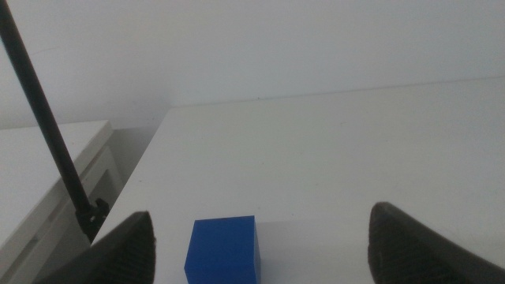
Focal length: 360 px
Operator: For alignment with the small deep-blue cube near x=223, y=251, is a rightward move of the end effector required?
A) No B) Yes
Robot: A
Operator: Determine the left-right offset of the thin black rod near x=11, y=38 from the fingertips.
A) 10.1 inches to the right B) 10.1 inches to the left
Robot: B
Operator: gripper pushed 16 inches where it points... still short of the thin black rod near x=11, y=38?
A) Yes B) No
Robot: B
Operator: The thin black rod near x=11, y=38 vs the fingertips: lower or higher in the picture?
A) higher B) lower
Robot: A
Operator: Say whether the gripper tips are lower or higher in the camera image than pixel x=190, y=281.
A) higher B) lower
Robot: A
